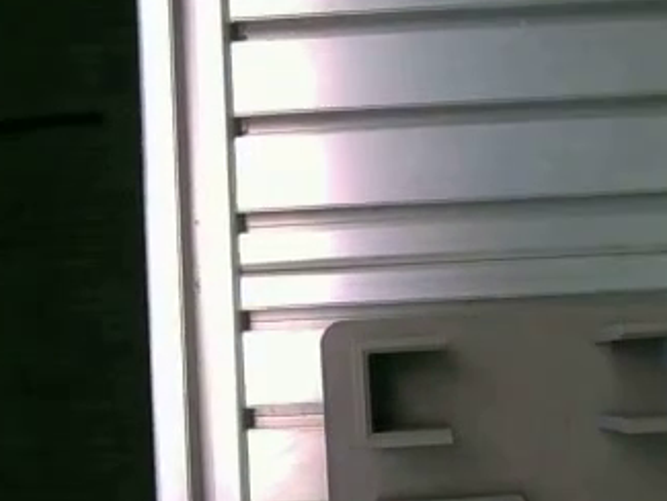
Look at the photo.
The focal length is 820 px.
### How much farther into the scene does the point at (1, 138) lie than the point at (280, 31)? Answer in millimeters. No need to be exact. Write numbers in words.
Eight hundred eighty-four millimetres.

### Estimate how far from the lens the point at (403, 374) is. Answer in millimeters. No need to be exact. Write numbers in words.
Three hundred twenty-one millimetres.

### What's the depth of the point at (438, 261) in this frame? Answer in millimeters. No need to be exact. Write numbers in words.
Three hundred thirty-three millimetres.

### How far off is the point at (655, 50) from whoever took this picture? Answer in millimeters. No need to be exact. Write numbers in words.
Three hundred thirty-five millimetres.

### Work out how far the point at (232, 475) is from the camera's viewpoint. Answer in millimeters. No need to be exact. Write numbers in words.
Three hundred twenty-four millimetres.

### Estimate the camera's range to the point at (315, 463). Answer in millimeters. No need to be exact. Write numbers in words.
Three hundred twenty-three millimetres.

